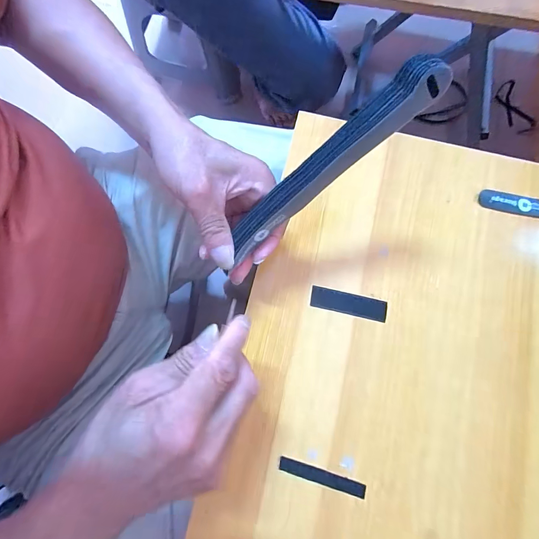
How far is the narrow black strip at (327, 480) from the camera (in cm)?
26.9
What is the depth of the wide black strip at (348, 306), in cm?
30.2
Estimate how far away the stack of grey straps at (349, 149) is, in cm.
23.3
